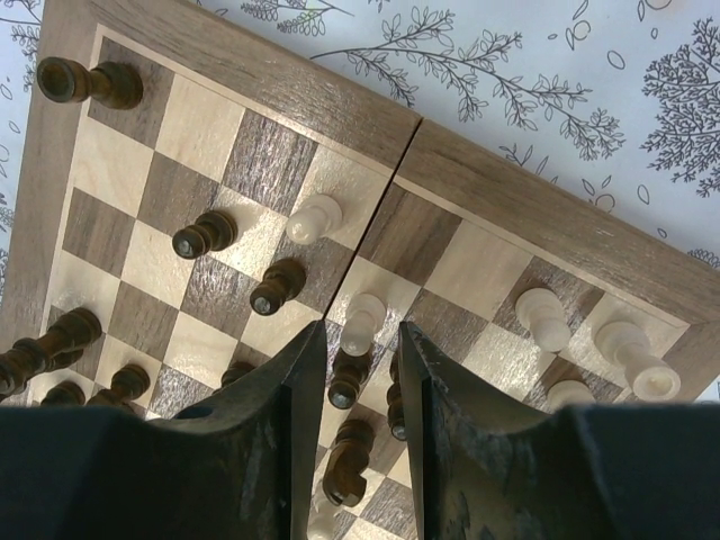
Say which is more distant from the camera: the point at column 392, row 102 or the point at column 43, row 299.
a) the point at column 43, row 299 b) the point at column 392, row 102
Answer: a) the point at column 43, row 299
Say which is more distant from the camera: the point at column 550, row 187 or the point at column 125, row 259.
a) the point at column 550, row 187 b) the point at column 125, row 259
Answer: b) the point at column 125, row 259
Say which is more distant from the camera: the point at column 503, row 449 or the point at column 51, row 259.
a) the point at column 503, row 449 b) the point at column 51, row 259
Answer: b) the point at column 51, row 259
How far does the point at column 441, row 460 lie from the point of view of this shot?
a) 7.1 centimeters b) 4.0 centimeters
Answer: a) 7.1 centimeters
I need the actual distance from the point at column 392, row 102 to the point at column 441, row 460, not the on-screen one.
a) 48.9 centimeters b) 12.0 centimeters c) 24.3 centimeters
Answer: b) 12.0 centimeters
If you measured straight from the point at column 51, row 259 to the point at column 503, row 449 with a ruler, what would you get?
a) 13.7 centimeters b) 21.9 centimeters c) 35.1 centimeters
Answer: b) 21.9 centimeters
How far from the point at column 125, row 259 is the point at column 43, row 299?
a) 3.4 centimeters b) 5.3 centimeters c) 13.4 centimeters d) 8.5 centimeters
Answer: b) 5.3 centimeters
